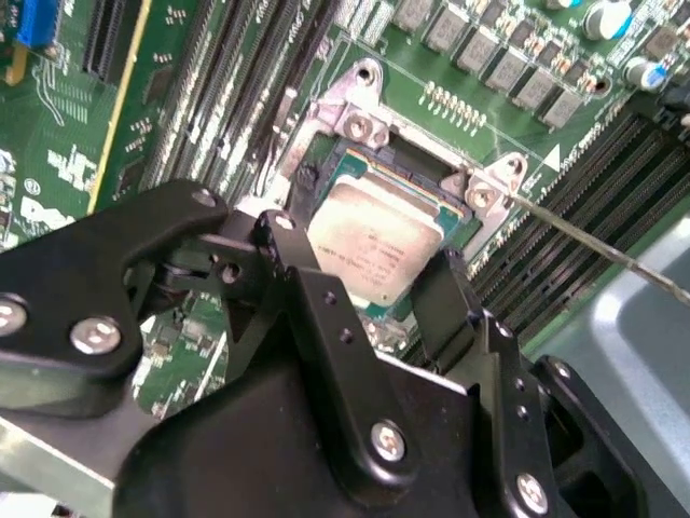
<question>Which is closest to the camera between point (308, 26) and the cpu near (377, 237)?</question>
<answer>Point (308, 26)</answer>
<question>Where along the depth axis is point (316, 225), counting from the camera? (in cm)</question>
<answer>14.3 cm</answer>
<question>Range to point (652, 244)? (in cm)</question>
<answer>15.4 cm</answer>
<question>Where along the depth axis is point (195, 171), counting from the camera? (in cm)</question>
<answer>14.0 cm</answer>
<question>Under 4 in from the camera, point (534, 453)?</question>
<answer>Yes</answer>
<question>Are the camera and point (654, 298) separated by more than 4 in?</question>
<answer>Yes</answer>
